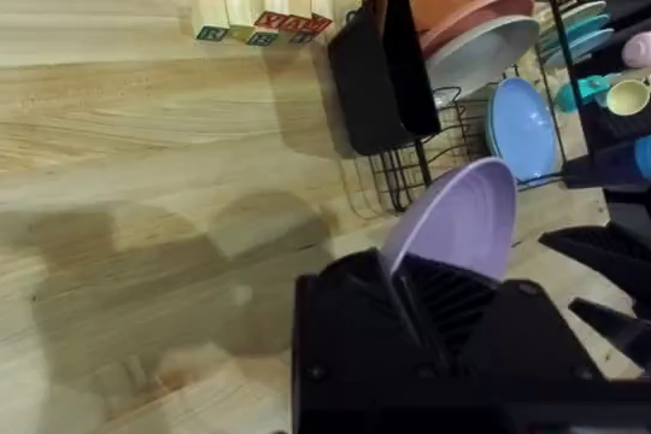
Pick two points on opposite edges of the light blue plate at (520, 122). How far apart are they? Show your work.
Real size ≈ 16.4 cm
Edges: (521, 78), (521, 180)
Apparent size = 180 - 78 = 102 px
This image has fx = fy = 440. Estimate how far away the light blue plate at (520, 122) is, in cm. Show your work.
Distance = focal length · real size / apparent size = 440 · 16.4 / 102 = 70.7 cm
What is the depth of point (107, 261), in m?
0.40
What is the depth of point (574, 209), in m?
0.83
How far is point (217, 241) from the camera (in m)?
0.46
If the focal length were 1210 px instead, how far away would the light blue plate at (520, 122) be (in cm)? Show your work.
Distance = focal length · real size / apparent size = 1210 · 16.4 / 102 = 194.5 cm
